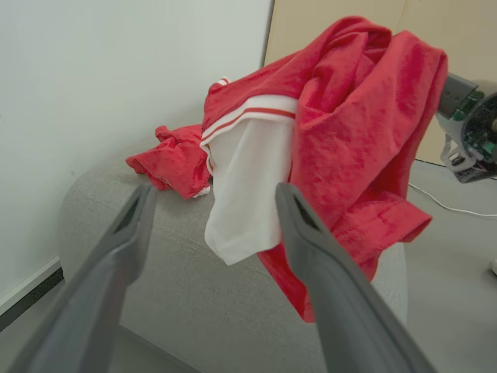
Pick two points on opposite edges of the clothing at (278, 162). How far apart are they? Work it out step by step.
True span ≈ 13.9 cm
Edge pixels: (208, 155), (408, 177)
Span in the image = √((408 - 208)² + (177 - 155)²) = 201 px
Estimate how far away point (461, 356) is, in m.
0.632
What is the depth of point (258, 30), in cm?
140.0
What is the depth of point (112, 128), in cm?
73.3
